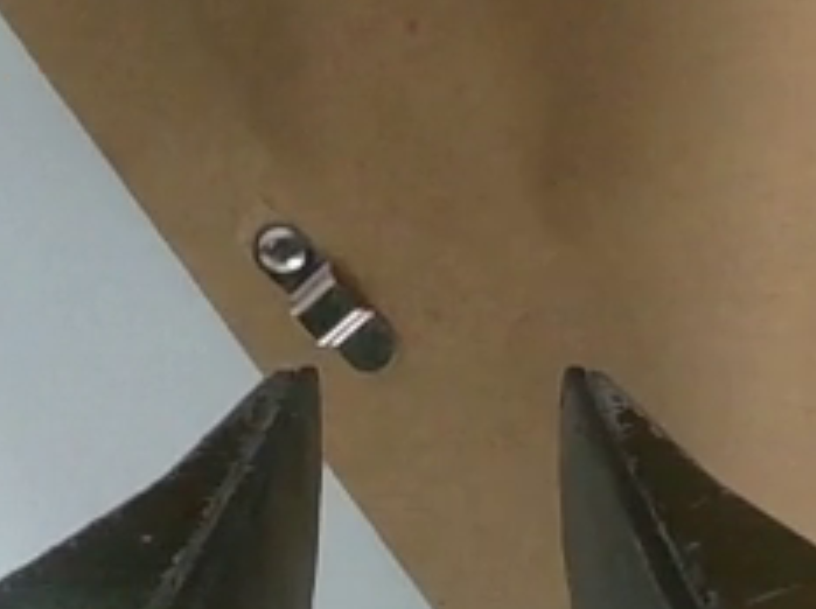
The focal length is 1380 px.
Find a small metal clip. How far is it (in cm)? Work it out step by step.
Location: (327, 299)
Endpoints: (257, 232), (384, 367)
Span in the image = √((384 - 257)² + (367 - 232)²) = 185 px
Physical span ≈ 2.5 cm
Depth = focal length · physical span / span in the image = 1380 · 2.5 / 185 = 18.6 cm
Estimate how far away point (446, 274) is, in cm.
18.3
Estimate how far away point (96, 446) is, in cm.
20.6
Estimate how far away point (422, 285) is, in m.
0.184
